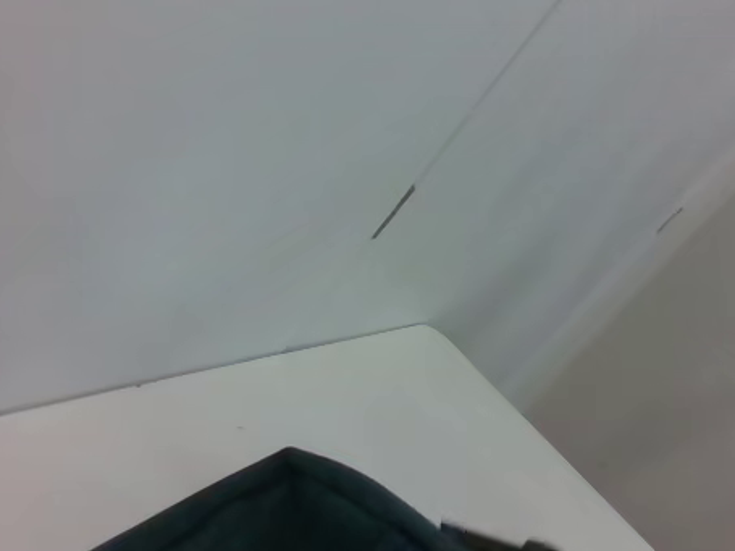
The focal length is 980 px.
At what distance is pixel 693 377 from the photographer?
1.71m

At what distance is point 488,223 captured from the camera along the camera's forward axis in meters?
0.78

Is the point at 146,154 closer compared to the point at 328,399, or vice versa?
the point at 146,154

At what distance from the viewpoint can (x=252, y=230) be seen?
0.50 metres

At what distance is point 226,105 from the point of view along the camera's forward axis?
0.40 meters

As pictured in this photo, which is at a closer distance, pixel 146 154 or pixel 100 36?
pixel 100 36

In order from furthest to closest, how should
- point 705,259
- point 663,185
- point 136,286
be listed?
1. point 705,259
2. point 663,185
3. point 136,286

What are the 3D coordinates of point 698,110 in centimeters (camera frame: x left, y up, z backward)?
(-32.4, 16.1, -98.0)

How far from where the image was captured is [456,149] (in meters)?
0.61

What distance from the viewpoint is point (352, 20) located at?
16.64 inches

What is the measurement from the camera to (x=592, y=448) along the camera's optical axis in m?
1.79

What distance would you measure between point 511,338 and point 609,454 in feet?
2.26

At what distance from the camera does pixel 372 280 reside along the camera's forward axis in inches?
26.93

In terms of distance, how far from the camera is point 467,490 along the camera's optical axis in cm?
68.4

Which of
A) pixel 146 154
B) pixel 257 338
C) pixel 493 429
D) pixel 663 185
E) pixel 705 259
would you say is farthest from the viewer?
pixel 705 259

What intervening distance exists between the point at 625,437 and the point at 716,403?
167 millimetres

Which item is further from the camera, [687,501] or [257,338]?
[687,501]

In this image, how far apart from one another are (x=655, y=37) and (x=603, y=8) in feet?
0.42

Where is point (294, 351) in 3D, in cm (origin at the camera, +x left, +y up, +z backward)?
(5.0, -5.3, -67.9)

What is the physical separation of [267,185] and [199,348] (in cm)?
13.2

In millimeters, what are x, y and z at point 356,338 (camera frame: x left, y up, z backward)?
(9, -49, -755)

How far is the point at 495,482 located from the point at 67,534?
36.5 centimetres

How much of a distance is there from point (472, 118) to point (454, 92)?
0.05 metres
